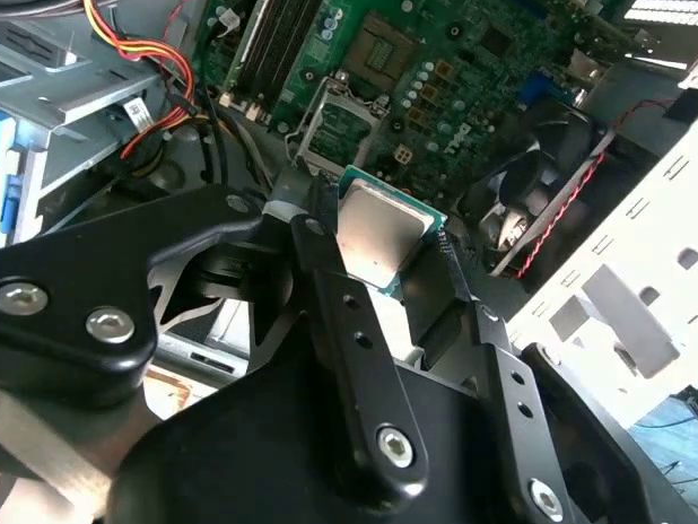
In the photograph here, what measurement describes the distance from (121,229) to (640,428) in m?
2.233

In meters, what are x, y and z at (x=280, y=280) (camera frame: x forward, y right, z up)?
(0.108, -0.017, -0.005)

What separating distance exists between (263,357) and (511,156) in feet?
0.822

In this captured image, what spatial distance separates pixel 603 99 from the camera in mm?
277

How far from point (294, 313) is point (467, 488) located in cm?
4.6

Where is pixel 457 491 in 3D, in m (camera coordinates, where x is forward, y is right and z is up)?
(0.070, 0.017, -0.036)

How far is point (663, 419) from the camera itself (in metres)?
1.789

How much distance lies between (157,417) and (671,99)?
0.818 ft

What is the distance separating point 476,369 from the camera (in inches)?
3.97

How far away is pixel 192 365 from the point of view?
10.37 inches

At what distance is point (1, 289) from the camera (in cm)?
6.1

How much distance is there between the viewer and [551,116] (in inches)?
10.49

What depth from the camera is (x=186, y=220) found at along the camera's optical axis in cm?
9.2

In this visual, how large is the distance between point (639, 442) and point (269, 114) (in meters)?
2.166

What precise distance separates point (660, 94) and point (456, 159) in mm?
144

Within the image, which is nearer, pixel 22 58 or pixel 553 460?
pixel 553 460

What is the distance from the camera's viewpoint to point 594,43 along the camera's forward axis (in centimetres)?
29.4

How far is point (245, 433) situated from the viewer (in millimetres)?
62

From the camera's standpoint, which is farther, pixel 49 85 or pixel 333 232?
pixel 49 85

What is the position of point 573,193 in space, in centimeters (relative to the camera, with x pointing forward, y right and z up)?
(20.7, 10.4, 3.2)

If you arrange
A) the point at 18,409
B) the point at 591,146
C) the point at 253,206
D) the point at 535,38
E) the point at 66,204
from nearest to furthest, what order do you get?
the point at 18,409
the point at 253,206
the point at 591,146
the point at 66,204
the point at 535,38

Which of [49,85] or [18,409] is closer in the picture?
[18,409]

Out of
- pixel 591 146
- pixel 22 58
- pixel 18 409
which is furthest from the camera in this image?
pixel 22 58
